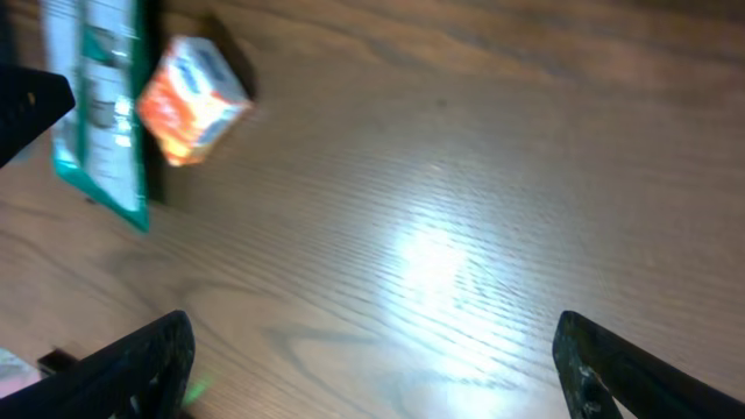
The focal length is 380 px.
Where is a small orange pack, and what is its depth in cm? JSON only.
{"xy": [192, 103], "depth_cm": 23.4}
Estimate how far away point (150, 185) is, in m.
0.32
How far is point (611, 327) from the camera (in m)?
0.20
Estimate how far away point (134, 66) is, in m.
0.25
